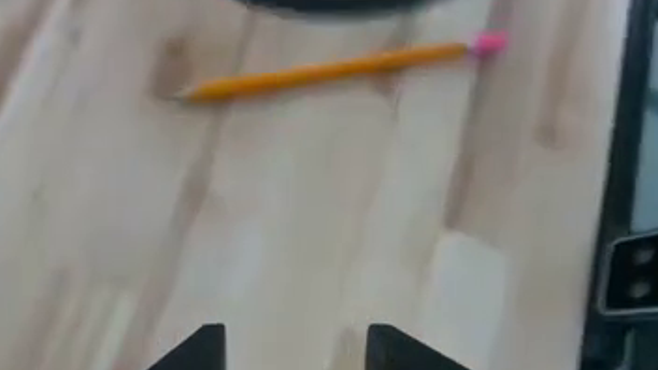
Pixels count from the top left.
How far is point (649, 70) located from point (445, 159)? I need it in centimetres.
I'd say 16.7 cm.
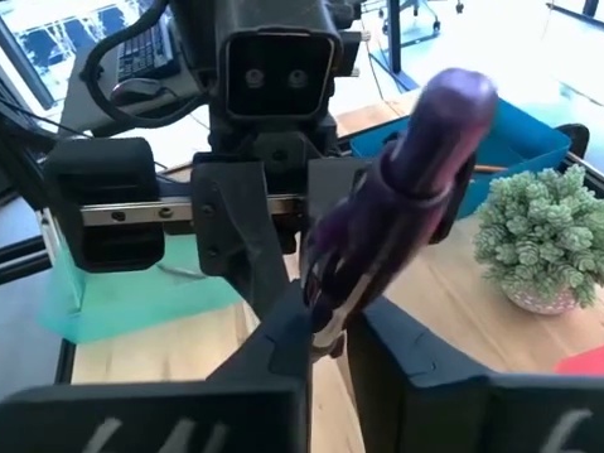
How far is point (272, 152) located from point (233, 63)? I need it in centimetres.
I'd say 4.1 cm.
